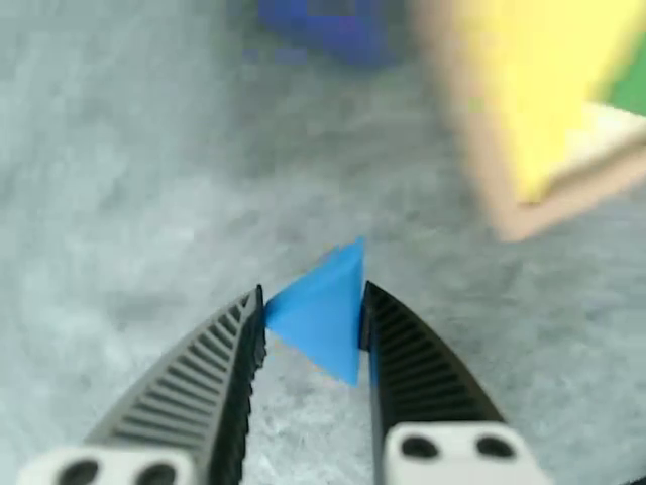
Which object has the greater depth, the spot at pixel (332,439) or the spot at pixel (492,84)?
The spot at pixel (332,439).

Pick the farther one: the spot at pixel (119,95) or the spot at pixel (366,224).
The spot at pixel (366,224).

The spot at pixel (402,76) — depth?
13.9 cm.

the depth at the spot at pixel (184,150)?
15.3 cm.

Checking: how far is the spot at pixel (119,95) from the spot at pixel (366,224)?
9.1 cm.

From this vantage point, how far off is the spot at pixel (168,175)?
15.7 cm.

